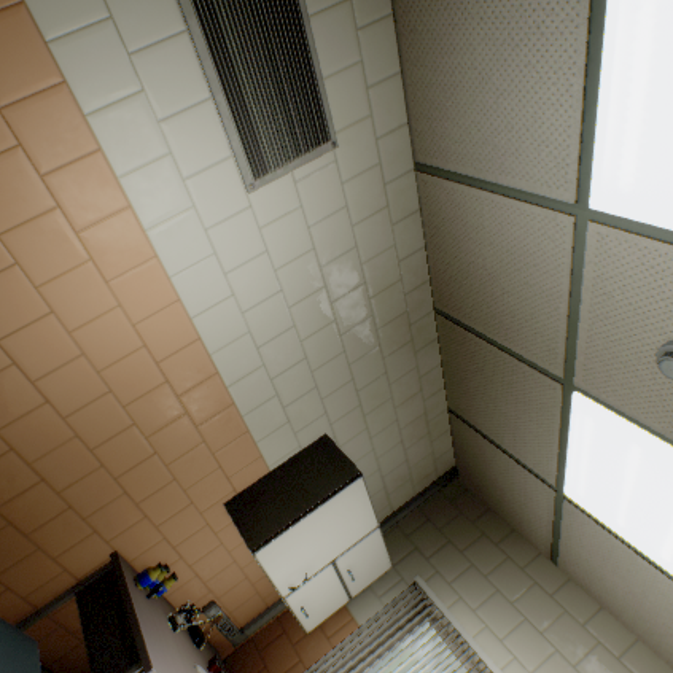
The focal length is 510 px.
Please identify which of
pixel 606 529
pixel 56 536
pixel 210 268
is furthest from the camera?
pixel 606 529

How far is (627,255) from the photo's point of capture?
2.05 meters

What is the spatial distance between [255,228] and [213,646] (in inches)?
127

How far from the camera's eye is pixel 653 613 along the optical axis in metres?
3.25

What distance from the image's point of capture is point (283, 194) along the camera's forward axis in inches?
96.3

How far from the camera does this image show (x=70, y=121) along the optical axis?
1.80m

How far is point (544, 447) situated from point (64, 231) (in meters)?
2.90

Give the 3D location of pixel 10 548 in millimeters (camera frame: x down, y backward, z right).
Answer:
(1075, -2436, -1663)

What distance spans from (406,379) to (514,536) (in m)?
1.70

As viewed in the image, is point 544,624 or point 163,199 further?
point 544,624

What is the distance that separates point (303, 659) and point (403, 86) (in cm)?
394

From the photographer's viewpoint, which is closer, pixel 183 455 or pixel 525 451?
pixel 183 455

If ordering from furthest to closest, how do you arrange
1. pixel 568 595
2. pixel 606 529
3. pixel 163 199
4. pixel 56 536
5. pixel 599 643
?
pixel 568 595 > pixel 599 643 > pixel 606 529 > pixel 56 536 > pixel 163 199

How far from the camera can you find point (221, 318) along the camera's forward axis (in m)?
2.56

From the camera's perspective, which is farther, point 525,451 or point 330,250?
point 525,451

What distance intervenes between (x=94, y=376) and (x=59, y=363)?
173 mm

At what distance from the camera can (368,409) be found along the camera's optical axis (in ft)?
11.7

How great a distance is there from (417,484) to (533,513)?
928mm

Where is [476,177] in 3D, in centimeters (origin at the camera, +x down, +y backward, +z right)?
(-75, -247, 64)

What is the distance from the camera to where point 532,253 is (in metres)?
2.45

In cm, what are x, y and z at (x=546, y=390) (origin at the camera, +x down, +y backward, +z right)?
(30, -292, 113)

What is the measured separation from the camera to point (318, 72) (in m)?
2.26

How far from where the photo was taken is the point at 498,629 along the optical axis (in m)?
3.77
